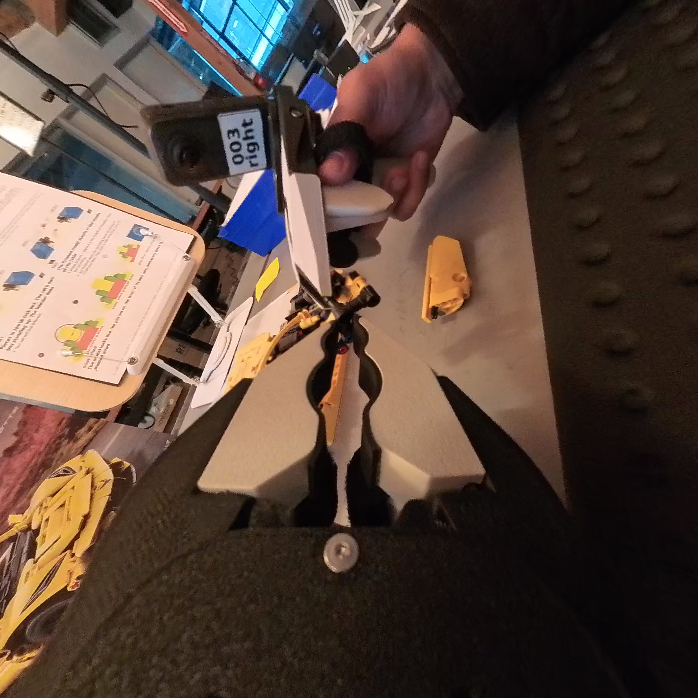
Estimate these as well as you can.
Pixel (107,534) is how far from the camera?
2.2 in
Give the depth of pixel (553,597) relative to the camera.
1.8 in
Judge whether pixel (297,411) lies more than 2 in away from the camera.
yes
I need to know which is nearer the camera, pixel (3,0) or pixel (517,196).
pixel (517,196)
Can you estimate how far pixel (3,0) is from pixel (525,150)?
233.5 in
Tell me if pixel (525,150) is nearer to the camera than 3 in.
no
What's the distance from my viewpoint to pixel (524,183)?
7.7 in
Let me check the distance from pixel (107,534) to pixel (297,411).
1.8 in
